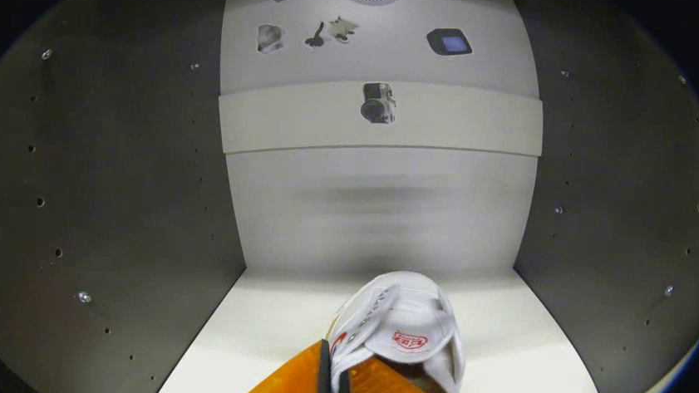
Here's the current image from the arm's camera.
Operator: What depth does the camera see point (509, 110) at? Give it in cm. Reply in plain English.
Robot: The depth is 23.9 cm.
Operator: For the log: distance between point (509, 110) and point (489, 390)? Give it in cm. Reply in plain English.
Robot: Around 29.0 cm.
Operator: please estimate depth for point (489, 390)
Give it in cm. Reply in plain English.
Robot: That's 12.5 cm.
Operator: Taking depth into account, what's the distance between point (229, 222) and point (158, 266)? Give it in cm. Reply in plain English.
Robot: Estimated: 12.1 cm.
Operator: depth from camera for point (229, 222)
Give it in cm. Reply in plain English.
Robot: The camera is 27.4 cm from point (229, 222).
